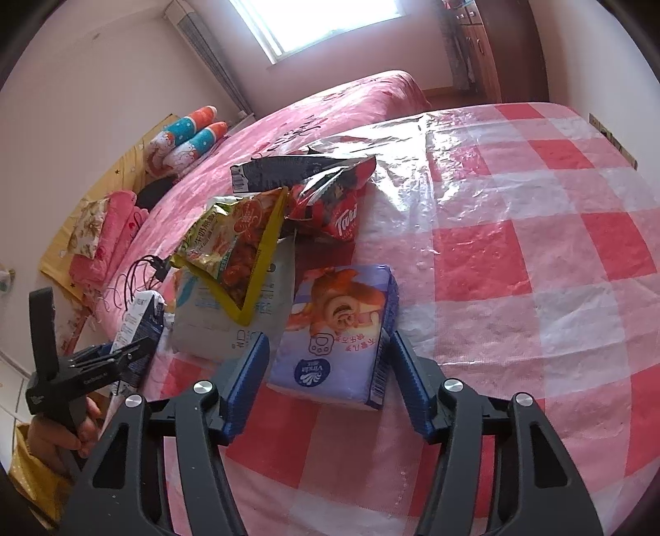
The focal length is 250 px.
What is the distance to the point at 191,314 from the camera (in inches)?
6.72

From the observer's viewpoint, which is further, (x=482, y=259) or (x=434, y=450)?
(x=482, y=259)

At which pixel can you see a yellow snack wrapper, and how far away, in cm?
[237,243], 13.7 cm

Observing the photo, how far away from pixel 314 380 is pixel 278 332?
0.05 m

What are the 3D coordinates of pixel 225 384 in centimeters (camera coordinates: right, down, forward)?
(-3.8, 3.9, 7.8)

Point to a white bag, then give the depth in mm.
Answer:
[206, 332], 159 mm

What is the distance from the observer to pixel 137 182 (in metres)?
1.60

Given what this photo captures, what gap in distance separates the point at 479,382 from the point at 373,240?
118mm

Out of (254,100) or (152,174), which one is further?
(254,100)

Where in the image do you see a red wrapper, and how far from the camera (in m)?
(334,206), 0.146 m

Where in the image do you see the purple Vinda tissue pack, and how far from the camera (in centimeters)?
[340, 334], 11.2 centimeters

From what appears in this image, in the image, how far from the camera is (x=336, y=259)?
18.3cm

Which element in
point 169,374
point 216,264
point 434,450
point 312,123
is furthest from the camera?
point 312,123

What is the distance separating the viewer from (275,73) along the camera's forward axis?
2023 millimetres

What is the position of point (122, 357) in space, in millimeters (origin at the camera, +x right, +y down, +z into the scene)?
(-208, 84, 176)

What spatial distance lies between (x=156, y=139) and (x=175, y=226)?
1.20m

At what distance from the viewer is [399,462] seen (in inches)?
3.44

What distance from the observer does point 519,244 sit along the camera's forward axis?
0.401ft

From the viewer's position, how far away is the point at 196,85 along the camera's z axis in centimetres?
196.9

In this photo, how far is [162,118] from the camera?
1.75 m

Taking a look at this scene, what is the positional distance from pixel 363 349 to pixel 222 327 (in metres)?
0.10
